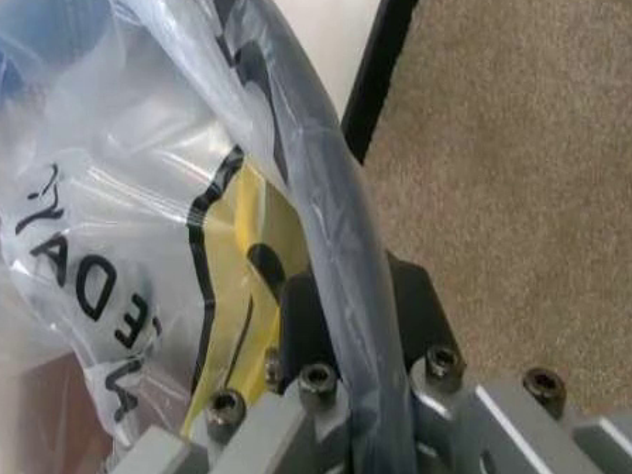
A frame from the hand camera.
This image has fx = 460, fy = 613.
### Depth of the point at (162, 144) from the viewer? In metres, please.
0.14

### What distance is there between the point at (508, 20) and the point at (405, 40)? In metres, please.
0.12

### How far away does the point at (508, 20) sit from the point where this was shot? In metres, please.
0.45

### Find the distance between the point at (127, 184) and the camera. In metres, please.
0.14

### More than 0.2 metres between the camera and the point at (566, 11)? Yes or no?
Yes.

